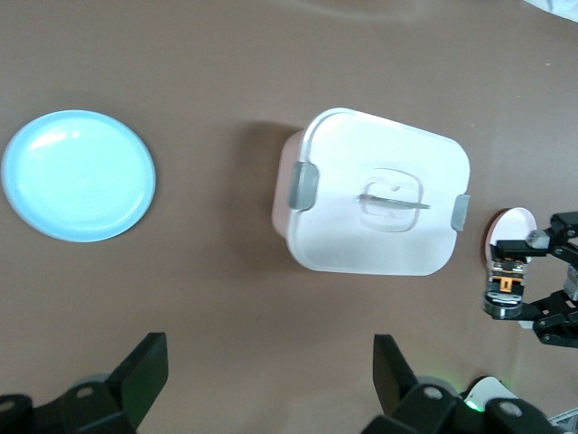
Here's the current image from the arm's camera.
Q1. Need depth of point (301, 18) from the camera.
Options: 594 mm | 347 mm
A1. 594 mm

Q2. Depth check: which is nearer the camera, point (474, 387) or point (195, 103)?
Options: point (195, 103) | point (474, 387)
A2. point (195, 103)

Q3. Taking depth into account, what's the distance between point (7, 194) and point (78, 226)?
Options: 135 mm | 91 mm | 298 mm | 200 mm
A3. 91 mm

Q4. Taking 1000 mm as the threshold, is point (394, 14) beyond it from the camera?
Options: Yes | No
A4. No

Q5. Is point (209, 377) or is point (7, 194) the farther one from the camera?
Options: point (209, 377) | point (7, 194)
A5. point (209, 377)

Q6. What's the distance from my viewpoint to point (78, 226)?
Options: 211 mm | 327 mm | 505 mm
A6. 505 mm

